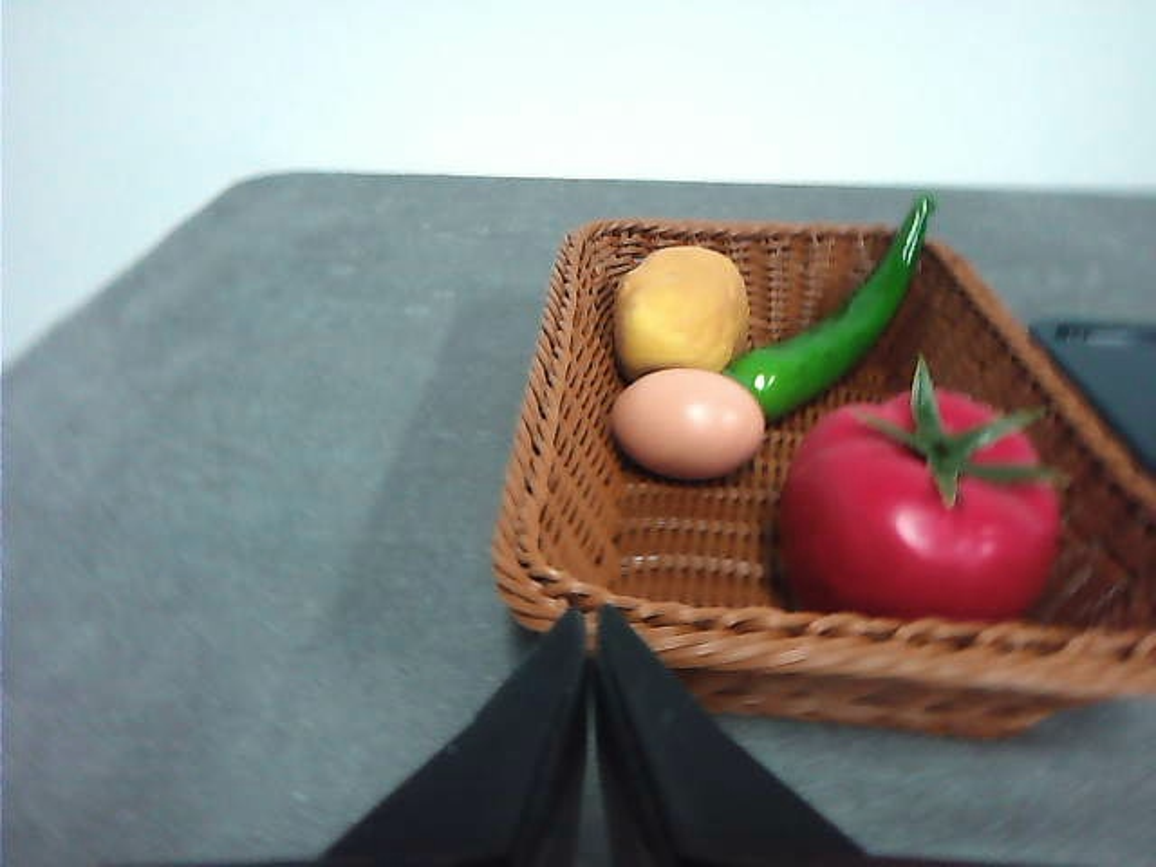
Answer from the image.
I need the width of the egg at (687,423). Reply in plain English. The real width of the egg at (687,423) is roughly 0.060 m.
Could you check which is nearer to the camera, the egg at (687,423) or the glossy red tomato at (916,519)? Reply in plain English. Of the egg at (687,423) and the glossy red tomato at (916,519), nearest the camera position is the glossy red tomato.
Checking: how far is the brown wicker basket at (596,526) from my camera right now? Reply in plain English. From where the picture was taken, the brown wicker basket at (596,526) is about 0.286 m away.
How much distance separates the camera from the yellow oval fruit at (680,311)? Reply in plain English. The yellow oval fruit at (680,311) is at a depth of 0.348 m.
